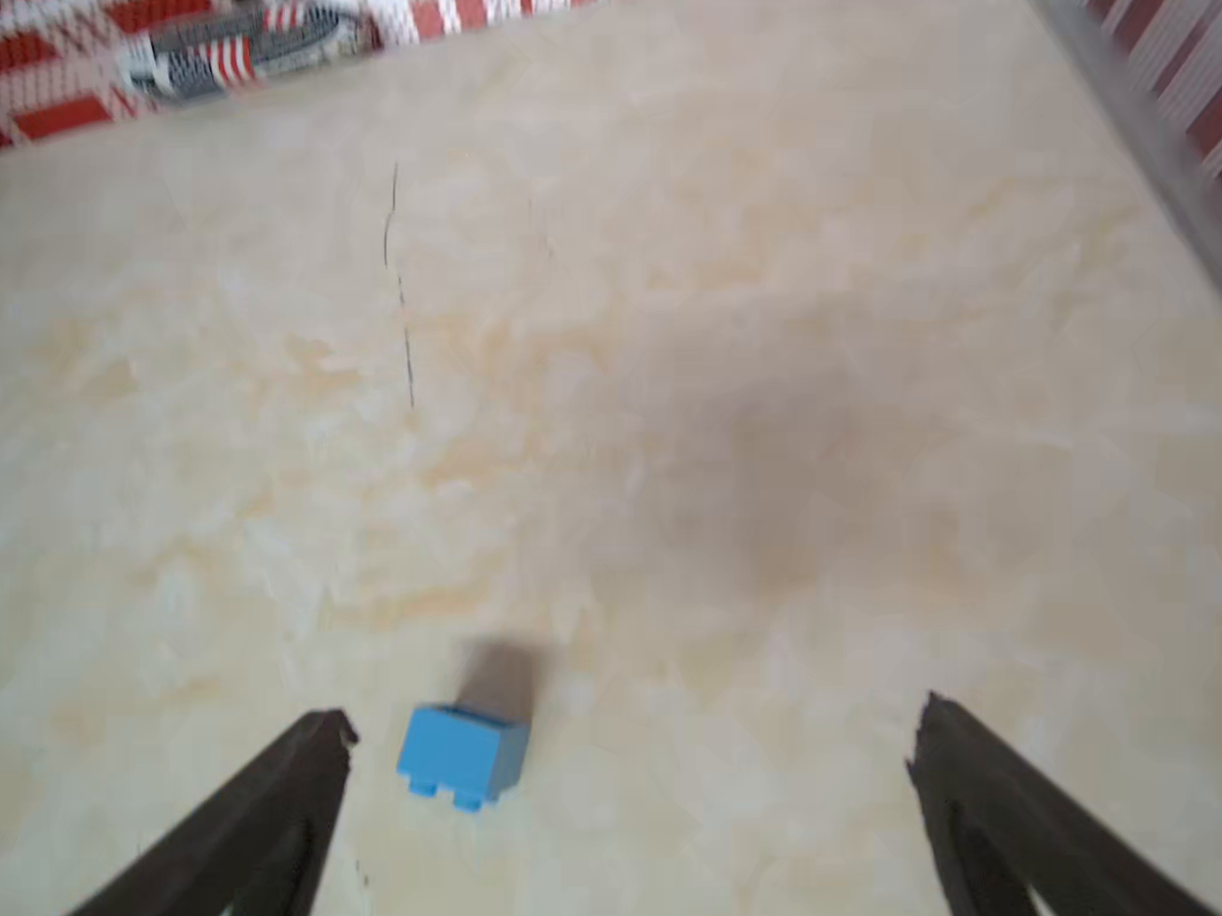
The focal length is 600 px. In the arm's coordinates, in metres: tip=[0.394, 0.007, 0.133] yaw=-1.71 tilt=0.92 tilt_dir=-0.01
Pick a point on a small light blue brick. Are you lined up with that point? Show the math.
Small light blue brick: at (463, 755)
Spot straight below the gripper: (684, 739)
Error right in the picture ≈ -0.070 m
Error up in the picture ≈ -0.005 m
Picture right, in the arm's axes = (cos(yaw), sin(yaw)) = (cos(-1.71), sin(-1.71)) = (-0.139, -0.990)
Picture up, in the arm's axes = (-sin(yaw), cos(yaw)) = (0.990, -0.139)
Move = error right * picture right + error up * picture up = -0.070 * (-0.139, -0.990) + (-0.005) * (0.990, -0.139) = (0.005, 0.070) m
Target = tip + move = (0.394, 0.007) + (0.005, 0.070) = (0.399, 0.077) m
Length of the move = sqrt(0.005^2 + 0.070^2) = 0.070 m
Lined up (within 0.02 m)? 0.070 >= 0.02, so no
